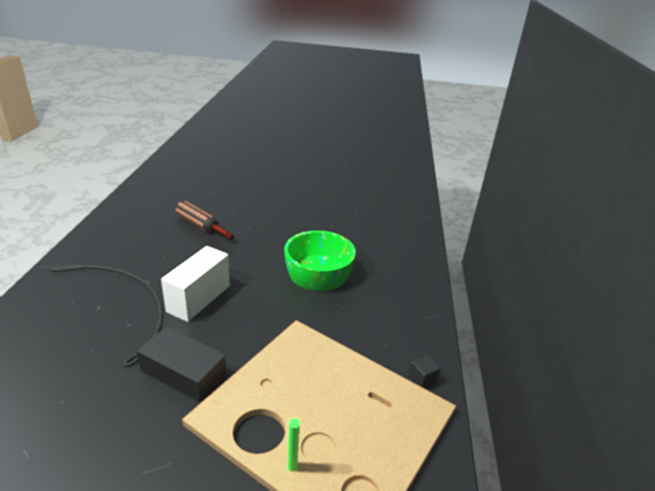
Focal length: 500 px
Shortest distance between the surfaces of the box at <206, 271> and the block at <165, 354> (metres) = 0.04
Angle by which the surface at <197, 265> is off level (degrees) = 0
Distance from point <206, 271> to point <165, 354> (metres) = 0.11
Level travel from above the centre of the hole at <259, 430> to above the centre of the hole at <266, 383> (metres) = 0.05
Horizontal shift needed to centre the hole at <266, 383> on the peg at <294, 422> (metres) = 0.09
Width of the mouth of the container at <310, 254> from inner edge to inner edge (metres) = 0.08
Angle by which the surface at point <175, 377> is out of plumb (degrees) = 1
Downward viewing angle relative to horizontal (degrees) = 33
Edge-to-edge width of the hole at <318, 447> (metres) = 0.03
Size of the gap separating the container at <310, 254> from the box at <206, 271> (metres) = 0.07
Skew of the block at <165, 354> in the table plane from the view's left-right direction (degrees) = 28
